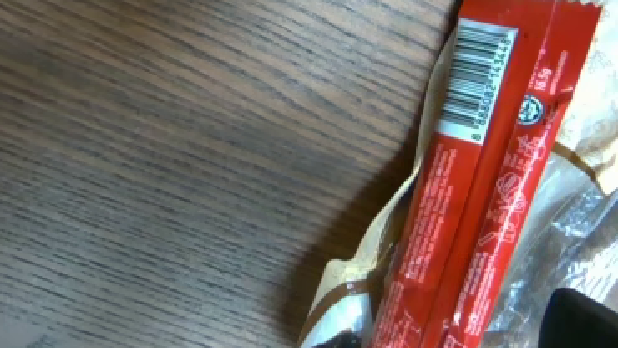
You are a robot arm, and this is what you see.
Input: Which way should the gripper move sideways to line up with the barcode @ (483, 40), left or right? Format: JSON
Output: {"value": "right"}
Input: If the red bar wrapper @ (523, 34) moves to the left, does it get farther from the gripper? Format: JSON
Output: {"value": false}
